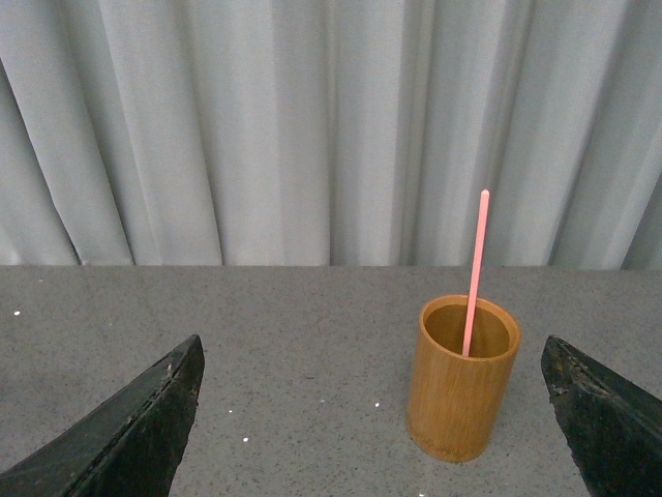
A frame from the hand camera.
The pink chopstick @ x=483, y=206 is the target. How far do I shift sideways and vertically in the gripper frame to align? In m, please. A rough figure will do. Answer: Shift 0.12 m right and 0.07 m down.
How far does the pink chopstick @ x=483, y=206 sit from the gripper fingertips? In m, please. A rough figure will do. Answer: Distance is 0.29 m.
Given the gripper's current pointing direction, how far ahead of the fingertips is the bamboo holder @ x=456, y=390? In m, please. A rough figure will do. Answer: Roughly 0.15 m.
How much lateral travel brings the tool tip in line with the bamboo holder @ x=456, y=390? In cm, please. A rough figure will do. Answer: About 9 cm right.
